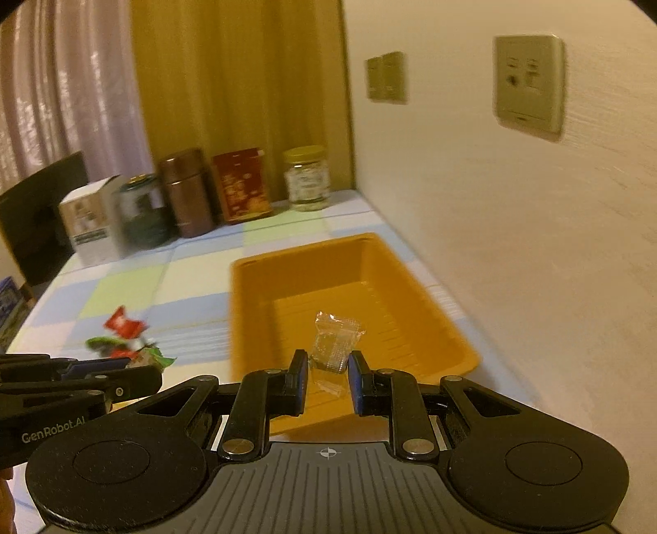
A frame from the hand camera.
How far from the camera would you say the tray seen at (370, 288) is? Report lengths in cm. 44.1 centimetres.
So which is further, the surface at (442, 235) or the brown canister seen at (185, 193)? The brown canister seen at (185, 193).
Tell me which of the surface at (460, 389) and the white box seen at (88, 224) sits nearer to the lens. The surface at (460, 389).
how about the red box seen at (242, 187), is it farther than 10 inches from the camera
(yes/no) Yes.
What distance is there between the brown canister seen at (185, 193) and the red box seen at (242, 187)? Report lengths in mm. 131 millimetres.
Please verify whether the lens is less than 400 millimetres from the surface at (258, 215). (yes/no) No.
